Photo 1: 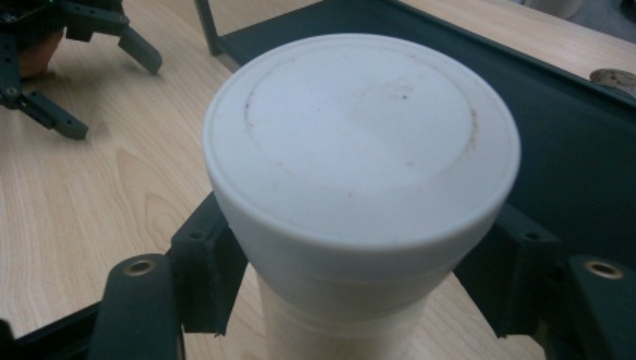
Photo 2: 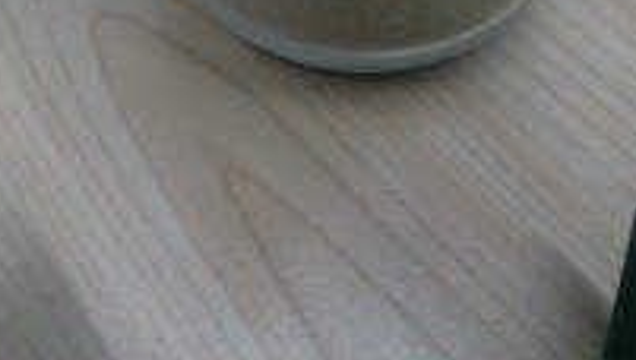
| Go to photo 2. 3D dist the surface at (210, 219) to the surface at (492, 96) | 5.3 centimeters |
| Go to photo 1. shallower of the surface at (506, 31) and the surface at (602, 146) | The surface at (602, 146) |
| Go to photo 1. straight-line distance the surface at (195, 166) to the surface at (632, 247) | 24.0 centimeters |
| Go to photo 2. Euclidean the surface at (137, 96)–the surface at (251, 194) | 2.7 centimeters |
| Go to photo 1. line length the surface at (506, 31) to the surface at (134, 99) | 33.5 centimeters |
